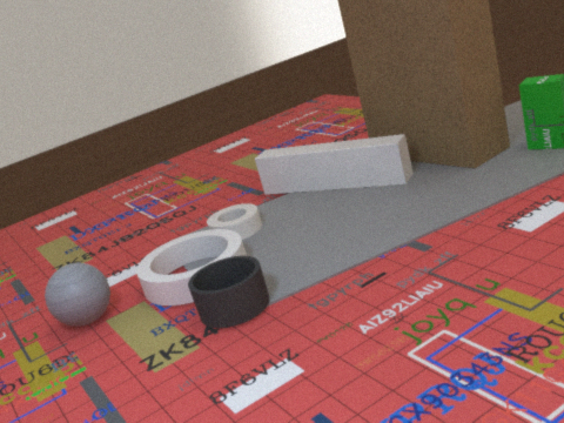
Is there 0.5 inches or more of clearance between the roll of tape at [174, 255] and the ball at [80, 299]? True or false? true
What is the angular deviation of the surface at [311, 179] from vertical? 0 deg
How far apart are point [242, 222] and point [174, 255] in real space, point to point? 3.0 inches
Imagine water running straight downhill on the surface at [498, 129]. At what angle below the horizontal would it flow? 90 deg
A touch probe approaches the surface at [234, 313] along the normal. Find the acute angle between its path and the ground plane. 1 deg
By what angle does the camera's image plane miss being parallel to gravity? 21 deg
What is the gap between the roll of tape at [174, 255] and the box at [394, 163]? 5.4 inches
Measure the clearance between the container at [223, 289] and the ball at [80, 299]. 3.6 inches
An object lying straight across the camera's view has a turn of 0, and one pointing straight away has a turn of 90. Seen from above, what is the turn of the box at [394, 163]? 26 deg
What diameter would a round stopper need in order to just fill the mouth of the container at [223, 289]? 2.1 inches
